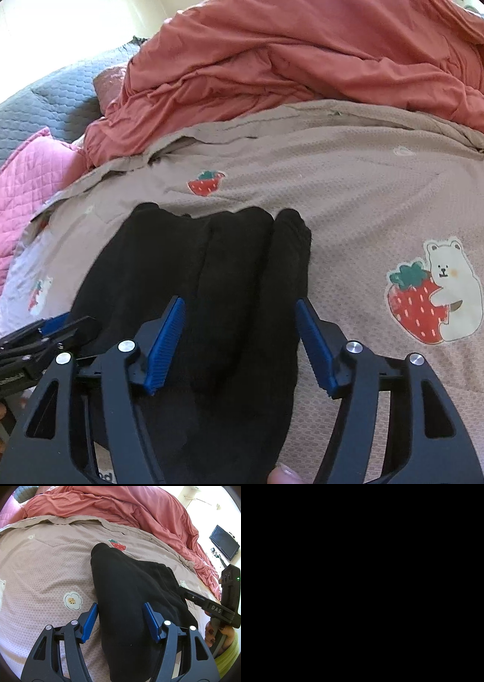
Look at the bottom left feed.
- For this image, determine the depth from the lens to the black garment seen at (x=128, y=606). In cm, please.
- 10.5 cm.
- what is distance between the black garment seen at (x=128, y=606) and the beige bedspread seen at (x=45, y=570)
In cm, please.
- 17.7 cm.
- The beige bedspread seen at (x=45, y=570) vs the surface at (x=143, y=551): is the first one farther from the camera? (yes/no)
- No.
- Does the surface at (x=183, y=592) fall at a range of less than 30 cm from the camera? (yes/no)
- Yes.
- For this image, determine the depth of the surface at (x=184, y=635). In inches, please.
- 2.3 in.
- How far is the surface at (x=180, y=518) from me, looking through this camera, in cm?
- 43.8 cm.
